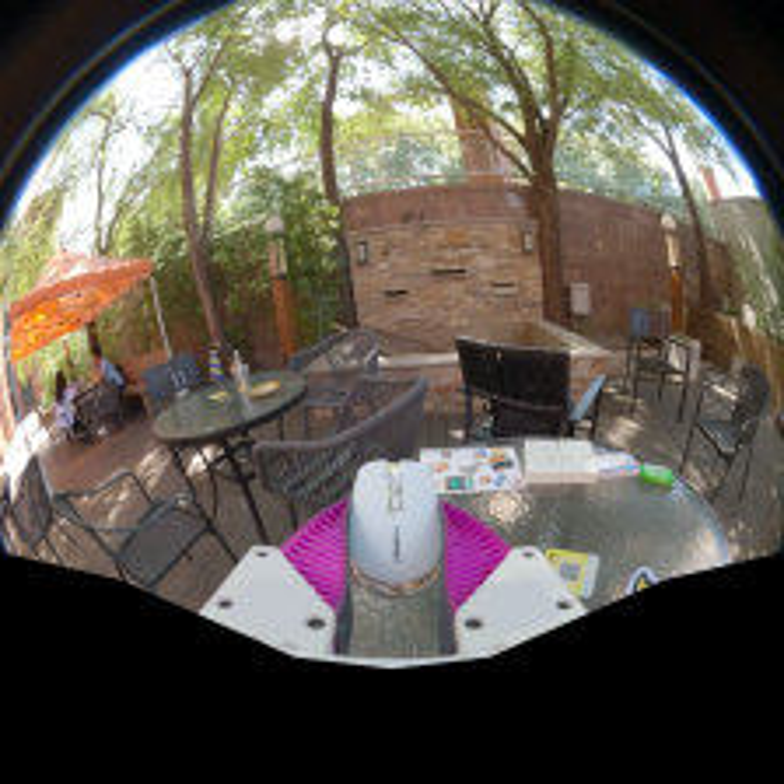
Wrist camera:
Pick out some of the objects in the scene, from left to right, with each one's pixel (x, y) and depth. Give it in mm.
round glass table: [208, 414], 1068 mm
gray wicker chair: [334, 362], 2567 mm
gray wicker chair: [379, 418], 787 mm
sticker sheet: [456, 470], 594 mm
black metal chair: [526, 390], 1045 mm
white box: [565, 460], 524 mm
yellow card: [575, 568], 318 mm

